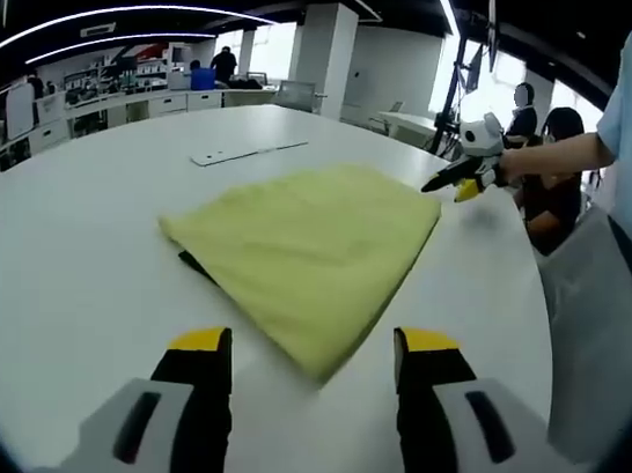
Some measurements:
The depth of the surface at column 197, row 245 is 21.3cm.
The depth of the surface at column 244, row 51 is 470.2cm.
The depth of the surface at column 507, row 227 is 39.9cm.
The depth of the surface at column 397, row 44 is 346.2cm.
